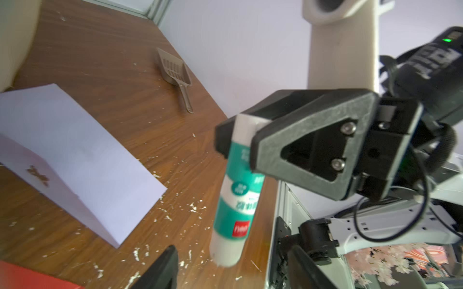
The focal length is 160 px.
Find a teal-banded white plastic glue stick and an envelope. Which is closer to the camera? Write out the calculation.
Teal-banded white plastic glue stick: pixel (238, 223), depth ~ 9.4 cm
Envelope: pixel (58, 148), depth ~ 21.1 cm
Depths: 9.4 < 21.1
Closer: teal-banded white plastic glue stick
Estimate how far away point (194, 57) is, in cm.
56.7
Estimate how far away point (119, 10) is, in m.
0.43
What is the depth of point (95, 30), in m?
0.34
